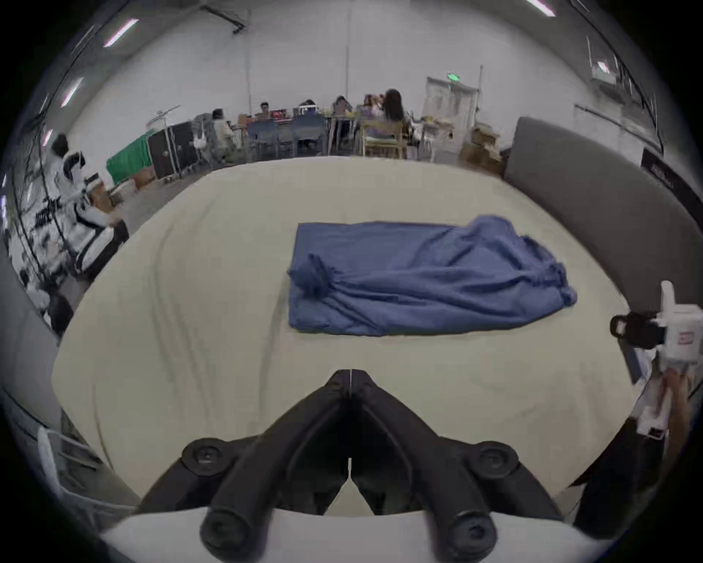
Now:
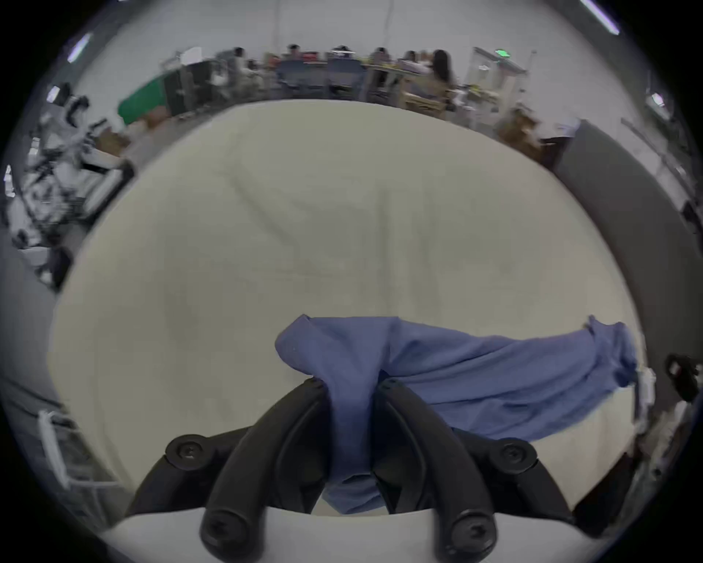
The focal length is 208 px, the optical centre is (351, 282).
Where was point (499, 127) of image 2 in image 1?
[462, 151]
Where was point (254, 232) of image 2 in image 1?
[213, 265]
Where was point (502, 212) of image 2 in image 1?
[414, 220]
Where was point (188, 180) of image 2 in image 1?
[171, 236]
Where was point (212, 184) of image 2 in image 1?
[187, 238]
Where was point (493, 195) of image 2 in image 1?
[409, 209]
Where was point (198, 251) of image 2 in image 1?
[177, 281]
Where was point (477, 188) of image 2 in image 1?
[393, 207]
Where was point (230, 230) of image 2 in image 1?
[198, 266]
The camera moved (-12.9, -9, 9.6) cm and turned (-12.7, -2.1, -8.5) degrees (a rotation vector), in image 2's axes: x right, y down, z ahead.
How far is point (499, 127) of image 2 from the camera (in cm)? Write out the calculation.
In image 1: (462, 151)
Lens distortion: too large to triangulate
Depth by eye ~ 371.9 cm
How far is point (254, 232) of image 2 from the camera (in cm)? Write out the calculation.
In image 1: (213, 265)
Lens distortion: too large to triangulate
Depth by eye ~ 28.1 cm
